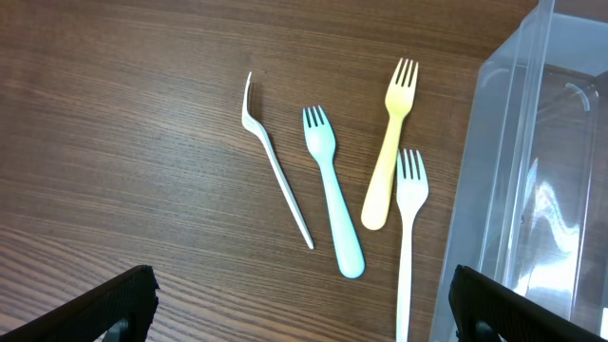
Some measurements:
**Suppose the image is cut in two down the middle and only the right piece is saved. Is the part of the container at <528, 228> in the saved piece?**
yes

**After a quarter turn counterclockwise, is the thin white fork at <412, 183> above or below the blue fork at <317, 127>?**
above

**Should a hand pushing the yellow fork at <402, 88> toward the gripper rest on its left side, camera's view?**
no

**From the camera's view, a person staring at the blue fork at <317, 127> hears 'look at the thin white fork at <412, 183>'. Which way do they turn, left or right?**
right

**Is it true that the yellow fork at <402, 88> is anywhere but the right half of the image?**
no

